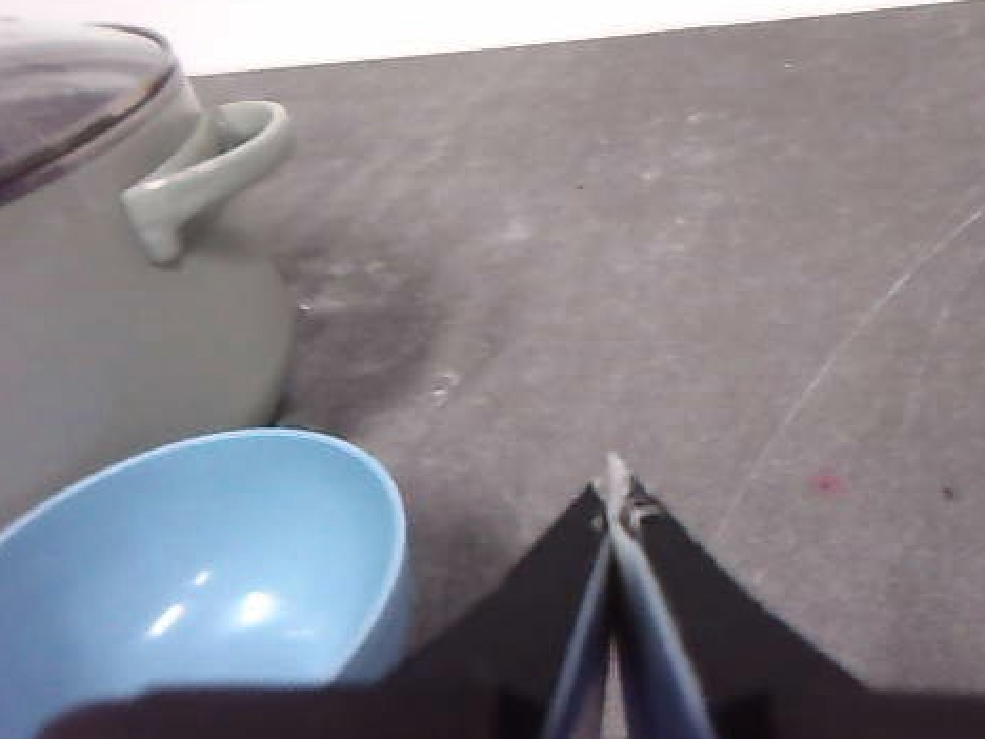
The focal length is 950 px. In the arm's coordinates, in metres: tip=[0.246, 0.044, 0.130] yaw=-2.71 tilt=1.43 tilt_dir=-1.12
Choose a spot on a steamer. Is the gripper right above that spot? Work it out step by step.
Steamer: pixel (74, 285)
Going straight down, the gripper lands: below the picture
Error right in the picture ≈ -0.154 m
Error up in the picture ≈ 0.134 m
Picture right, in the arm's axes = (cos(yaw), sin(yaw)) = (cos(-2.71), sin(-2.71)) = (-0.908, -0.418)
Picture up, in the arm's axes = (-sin(yaw), cos(yaw)) = (0.418, -0.908)
Move = error right × picture right + error up × picture up = -0.154 × (-0.908, -0.418) + 0.134 × (0.418, -0.908) = (0.196, -0.057) m
Target = tip + move = (0.246, 0.044) + (0.196, -0.057) = (0.442, -0.013) m
Distance to move = √(0.196² + (-0.057)²) = 0.204 m
Lined up (within 0.02 m)? 0.204 ≥ 0.02, so no
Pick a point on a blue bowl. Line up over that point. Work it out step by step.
Blue bowl: pixel (169, 580)
Going straight down, the gripper lands: below the picture
Error right in the picture ≈ -0.142 m
Error up in the picture ≈ 0.102 m
Picture right, in the arm's axes = (cos(yaw), sin(yaw)) = (cos(-2.71), sin(-2.71)) = (-0.908, -0.418)
Picture up, in the arm's axes = (-sin(yaw), cos(yaw)) = (0.418, -0.908)
Move = error right × picture right + error up × picture up = -0.142 × (-0.908, -0.418) + 0.102 × (0.418, -0.908) = (0.172, -0.033) m
Target = tip + move = (0.246, 0.044) + (0.172, -0.033) = (0.418, 0.011) m
Distance to move = √(0.172² + (-0.033)²) = 0.175 m
Already lined up (within 0.02 m)? 0.175 ≥ 0.02, so no
